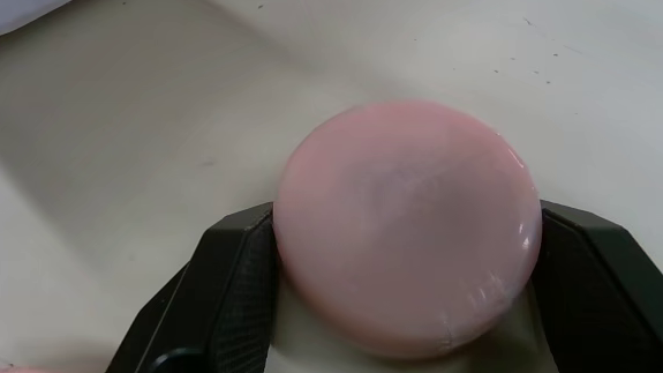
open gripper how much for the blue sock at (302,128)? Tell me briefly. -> I'd need a view that shows the blue sock, and this one doesn't.
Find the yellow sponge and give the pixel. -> I can't answer that: there isn't a yellow sponge in the photo.
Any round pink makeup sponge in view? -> Yes.
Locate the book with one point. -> This photo doesn't show any book.
